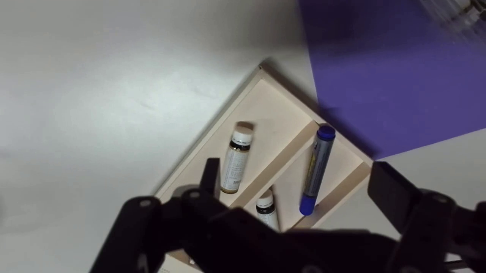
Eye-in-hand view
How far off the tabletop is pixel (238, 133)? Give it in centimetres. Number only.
1.9
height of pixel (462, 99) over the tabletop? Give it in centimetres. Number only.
0.0
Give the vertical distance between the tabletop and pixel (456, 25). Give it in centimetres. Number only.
1.7
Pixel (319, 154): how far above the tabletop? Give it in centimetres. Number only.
2.7
